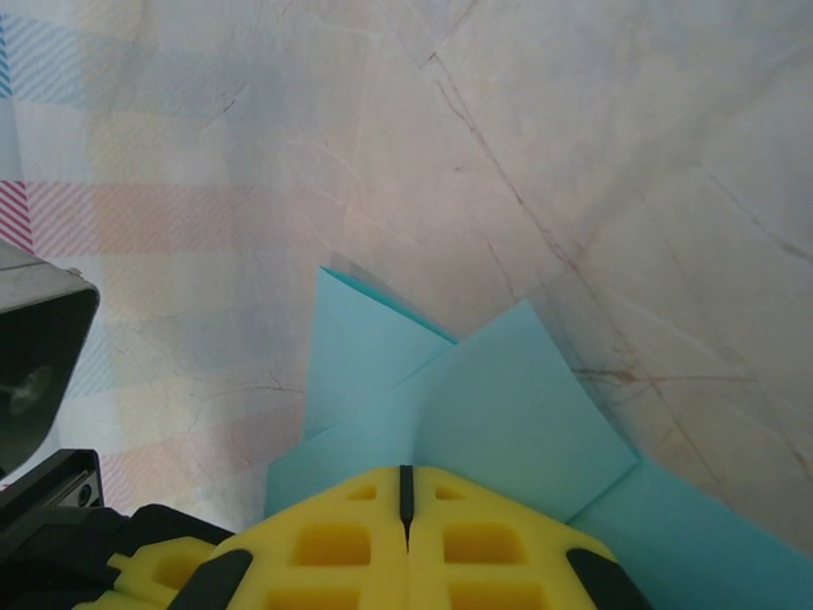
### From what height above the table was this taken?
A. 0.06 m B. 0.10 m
A

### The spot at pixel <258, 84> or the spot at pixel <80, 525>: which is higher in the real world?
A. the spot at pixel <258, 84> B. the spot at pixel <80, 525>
B

